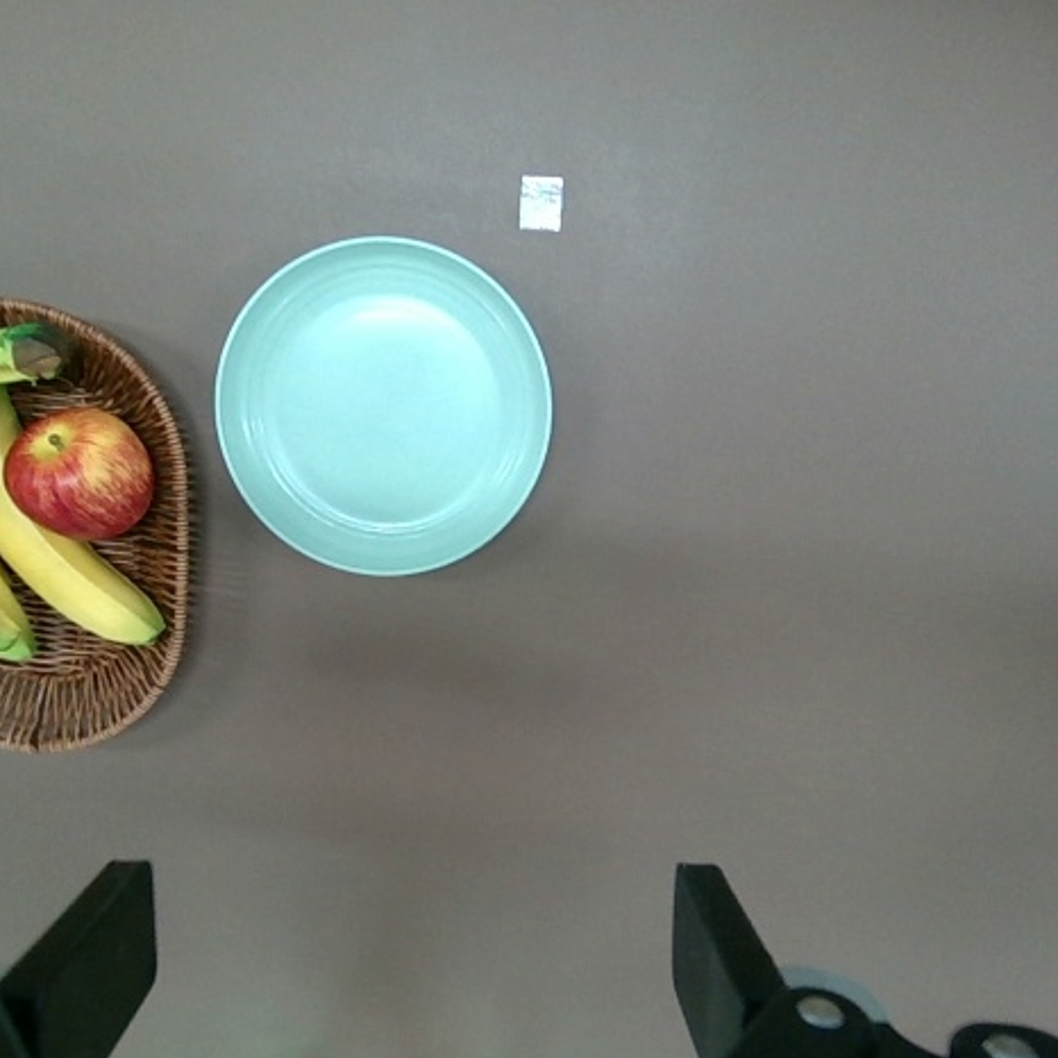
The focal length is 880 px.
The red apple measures 7.8 cm across.
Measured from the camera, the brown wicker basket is 57.1 cm away.
